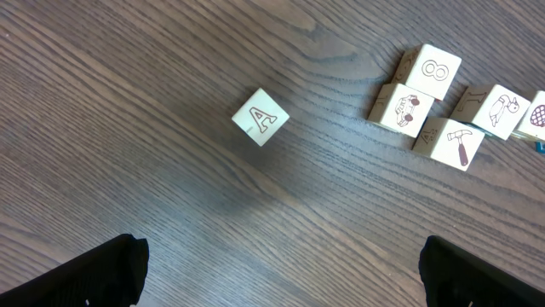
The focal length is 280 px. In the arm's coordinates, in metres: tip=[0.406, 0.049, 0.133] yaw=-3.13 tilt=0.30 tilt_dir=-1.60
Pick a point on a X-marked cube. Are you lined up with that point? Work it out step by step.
X-marked cube: pixel (260, 118)
Going straight down, the gripper lands at: (270, 169)
Offset right in the picture: about -0.008 m
Offset up in the picture: about 0.043 m
Picture right, in the arm's axes = (cos(yaw), sin(yaw)) = (cos(-3.13), sin(-3.13)) = (-1.000, -0.012)
Picture up, in the arm's axes = (-sin(yaw), cos(yaw)) = (0.012, -1.000)
Move = offset right * picture right + offset up * picture up = -0.008 * (-1.000, -0.012) + 0.043 * (0.012, -1.000) = (0.009, -0.043) m
Target = tip + move = (0.406, 0.049) + (0.009, -0.043) = (0.415, 0.006) m
Length of the move = sqrt(0.009^2 + (-0.043)^2) = 0.044 m
Lined up (within 0.02 m)? 0.044 >= 0.02, so no
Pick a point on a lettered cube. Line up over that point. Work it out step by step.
Lettered cube: pixel (490, 107)
Going straight down, the gripper lands at: (270, 169)
Offset right in the picture: about 0.156 m
Offset up in the picture: about 0.051 m
Picture right, in the arm's axes = (cos(yaw), sin(yaw)) = (cos(-3.13), sin(-3.13)) = (-1.000, -0.012)
Picture up, in the arm's axes = (-sin(yaw), cos(yaw)) = (0.012, -1.000)
Move = offset right * picture right + offset up * picture up = 0.156 * (-1.000, -0.012) + 0.051 * (0.012, -1.000) = (-0.155, -0.053) m
Target = tip + move = (0.406, 0.049) + (-0.155, -0.053) = (0.251, -0.004) m
Length of the move = sqrt((-0.155)^2 + (-0.053)^2) = 0.164 m
Lined up before the move (within 0.02 m)? 0.164 >= 0.02, so no
